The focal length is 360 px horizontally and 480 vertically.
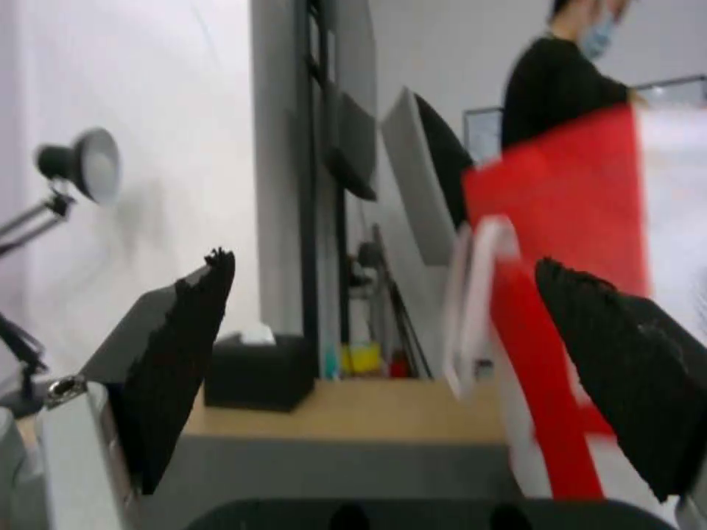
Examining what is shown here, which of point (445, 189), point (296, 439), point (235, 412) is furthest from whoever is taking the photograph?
point (445, 189)

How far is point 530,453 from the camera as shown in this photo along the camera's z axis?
11.76 inches

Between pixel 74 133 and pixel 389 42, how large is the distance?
8.270 feet

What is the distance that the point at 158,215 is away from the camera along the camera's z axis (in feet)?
2.975

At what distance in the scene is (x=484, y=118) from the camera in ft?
8.680

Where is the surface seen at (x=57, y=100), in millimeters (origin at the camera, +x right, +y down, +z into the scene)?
(-794, -332, 948)

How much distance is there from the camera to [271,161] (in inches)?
36.97

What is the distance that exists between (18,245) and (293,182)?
0.630m

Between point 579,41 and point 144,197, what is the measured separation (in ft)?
4.188

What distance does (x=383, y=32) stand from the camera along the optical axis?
2.968m

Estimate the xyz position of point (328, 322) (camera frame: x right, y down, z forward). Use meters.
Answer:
(-0.083, 0.126, 1.098)

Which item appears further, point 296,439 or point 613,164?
point 296,439

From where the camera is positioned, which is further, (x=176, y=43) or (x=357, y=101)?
(x=357, y=101)

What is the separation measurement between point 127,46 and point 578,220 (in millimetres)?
1063

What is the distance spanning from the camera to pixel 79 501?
55 mm

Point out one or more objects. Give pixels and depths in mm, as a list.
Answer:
- takeout bag [560, 220]: 252 mm

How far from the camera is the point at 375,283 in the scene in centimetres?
227.5

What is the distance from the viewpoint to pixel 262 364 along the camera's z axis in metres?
0.674
